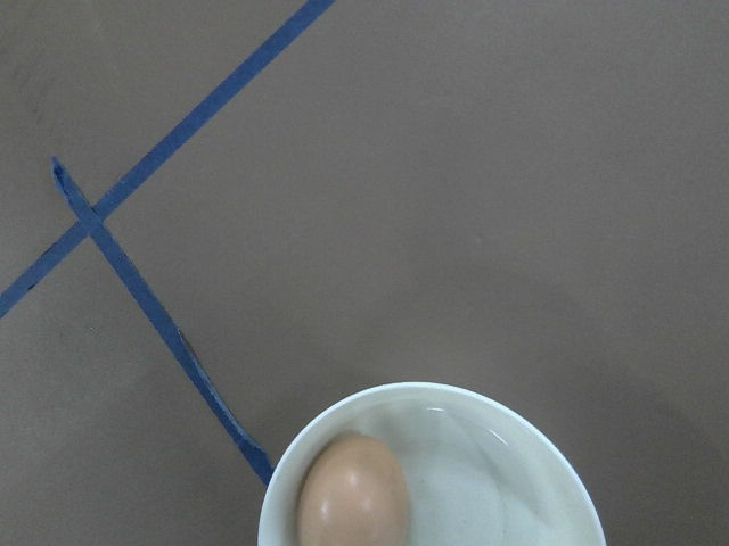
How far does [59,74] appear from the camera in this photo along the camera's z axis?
0.29 meters

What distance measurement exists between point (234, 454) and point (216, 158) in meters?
0.14

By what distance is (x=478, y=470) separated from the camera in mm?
226

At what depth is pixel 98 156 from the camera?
0.912ft

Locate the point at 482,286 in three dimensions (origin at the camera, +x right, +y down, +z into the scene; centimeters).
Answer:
(5.2, 0.4, 23.4)

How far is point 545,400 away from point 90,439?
0.727ft

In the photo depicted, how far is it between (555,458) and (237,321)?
0.15 metres

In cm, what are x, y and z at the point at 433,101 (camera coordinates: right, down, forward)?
(3.1, -8.0, 24.4)

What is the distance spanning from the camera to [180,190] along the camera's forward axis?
26.7 cm

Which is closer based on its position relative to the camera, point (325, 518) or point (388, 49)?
point (325, 518)

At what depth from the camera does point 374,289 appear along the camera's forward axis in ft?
0.80

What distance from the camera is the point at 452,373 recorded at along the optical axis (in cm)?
23.4

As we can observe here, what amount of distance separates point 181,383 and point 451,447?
13.3 centimetres

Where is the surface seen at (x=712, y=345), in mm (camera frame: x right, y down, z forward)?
(141, 28, 214)

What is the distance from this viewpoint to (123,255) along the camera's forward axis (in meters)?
0.27

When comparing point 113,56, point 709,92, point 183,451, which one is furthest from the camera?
point 113,56

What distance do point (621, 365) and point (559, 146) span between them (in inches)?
3.83

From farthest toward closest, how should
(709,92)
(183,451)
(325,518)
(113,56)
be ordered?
1. (113,56)
2. (183,451)
3. (709,92)
4. (325,518)

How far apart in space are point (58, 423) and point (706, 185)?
0.32 m

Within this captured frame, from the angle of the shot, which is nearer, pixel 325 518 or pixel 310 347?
pixel 325 518

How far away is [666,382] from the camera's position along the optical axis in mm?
216

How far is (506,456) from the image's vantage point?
0.723 ft
